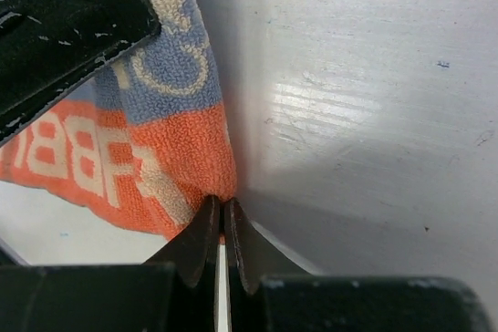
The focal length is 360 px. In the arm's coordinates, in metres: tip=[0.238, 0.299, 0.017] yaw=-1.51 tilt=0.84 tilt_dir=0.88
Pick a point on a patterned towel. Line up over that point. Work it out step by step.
Patterned towel: pixel (134, 148)
Spot straight below the gripper: (233, 199)
Error right in the image ≈ -0.022 m
Error up in the image ≈ 0.026 m
Image right, in the arm's axes = (cos(yaw), sin(yaw)) = (cos(-1.51), sin(-1.51)) = (0.061, -0.998)
Image up, in the arm's axes = (-sin(yaw), cos(yaw)) = (0.998, 0.061)
Move = error right * image right + error up * image up = -0.022 * (0.061, -0.998) + 0.026 * (0.998, 0.061) = (0.025, 0.024) m
Target = tip + move = (0.238, 0.299) + (0.025, 0.024) = (0.263, 0.323) m
Length of the move = sqrt(0.025^2 + 0.024^2) = 0.035 m
Lined up already (within 0.02 m)? 0.035 >= 0.02, so no
